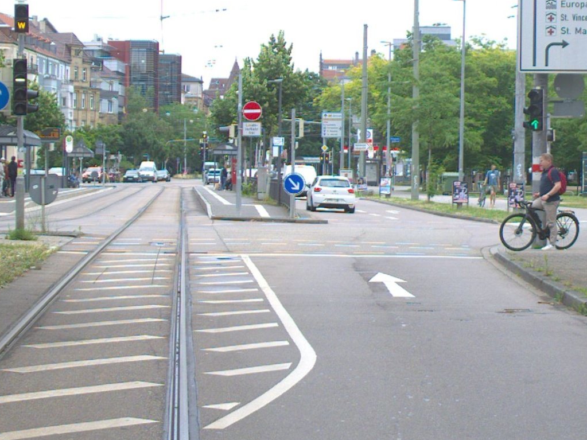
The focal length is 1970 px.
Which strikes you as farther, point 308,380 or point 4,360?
point 4,360

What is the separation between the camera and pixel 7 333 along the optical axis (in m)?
17.3

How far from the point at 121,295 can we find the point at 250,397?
31.2ft

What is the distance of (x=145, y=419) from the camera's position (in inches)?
466

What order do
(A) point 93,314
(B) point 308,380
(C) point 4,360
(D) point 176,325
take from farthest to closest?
(A) point 93,314 → (D) point 176,325 → (C) point 4,360 → (B) point 308,380

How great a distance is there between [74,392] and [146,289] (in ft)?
33.8

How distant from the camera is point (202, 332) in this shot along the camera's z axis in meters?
17.8

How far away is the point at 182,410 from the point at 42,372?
2.21 m

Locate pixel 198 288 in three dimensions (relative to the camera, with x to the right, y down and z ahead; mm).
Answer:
(-1148, 827, 23726)

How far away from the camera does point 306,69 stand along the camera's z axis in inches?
2960

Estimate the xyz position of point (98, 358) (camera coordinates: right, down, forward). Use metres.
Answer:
(-1.50, 1.06, 15.20)

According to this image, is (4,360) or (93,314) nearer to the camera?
(4,360)

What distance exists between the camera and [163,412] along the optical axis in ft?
39.5

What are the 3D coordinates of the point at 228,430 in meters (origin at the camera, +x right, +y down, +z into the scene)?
(-0.38, 1.20, 11.28)

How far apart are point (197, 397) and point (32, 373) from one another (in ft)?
5.61

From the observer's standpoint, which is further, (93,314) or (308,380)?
(93,314)

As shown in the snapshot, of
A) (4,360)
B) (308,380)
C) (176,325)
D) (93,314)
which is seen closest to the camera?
(308,380)

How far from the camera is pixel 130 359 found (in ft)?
49.8

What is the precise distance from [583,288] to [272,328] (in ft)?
19.4

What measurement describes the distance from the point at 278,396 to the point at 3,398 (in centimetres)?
177

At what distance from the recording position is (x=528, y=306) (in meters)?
21.6

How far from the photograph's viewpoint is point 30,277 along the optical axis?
24746mm

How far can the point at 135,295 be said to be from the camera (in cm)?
2230
